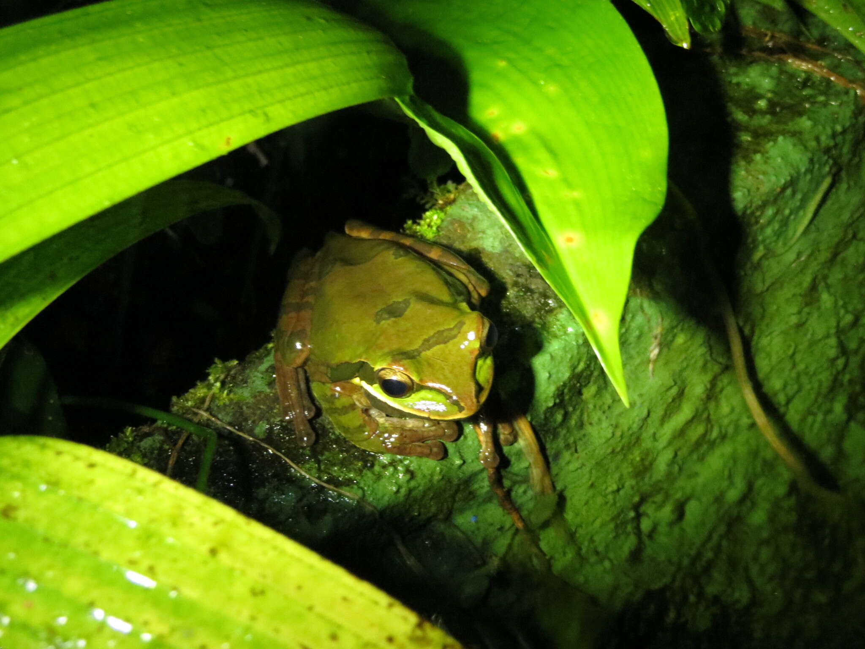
Which is farther away in this picture, the spot at column 90, row 28 or the green tree frog? Answer: The green tree frog.
Checking: how far is the spot at column 44, row 170 from my camera right now? Answer: Approx. 5.7 centimeters.
From this vantage point, how far off is the spot at column 773, row 40? Answer: Approx. 13.3 centimeters.
What is the distance between the camera and the spot at column 194, row 200? Answer: Approx. 8.9 centimeters.
